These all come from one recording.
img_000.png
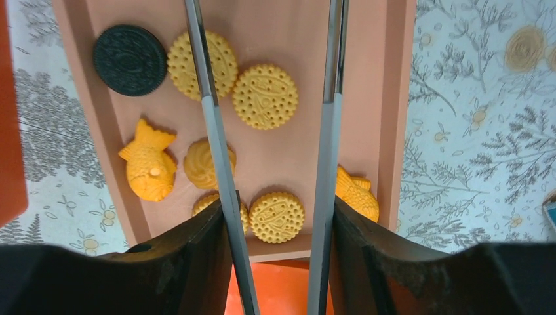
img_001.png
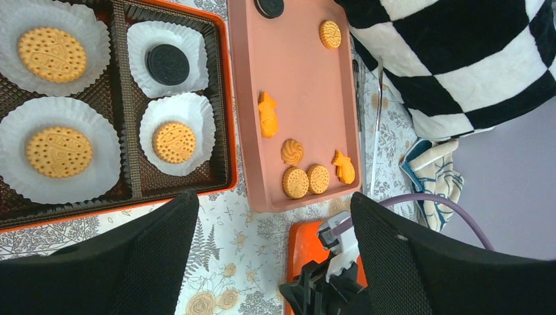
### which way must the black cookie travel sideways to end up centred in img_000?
right

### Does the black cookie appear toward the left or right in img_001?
left

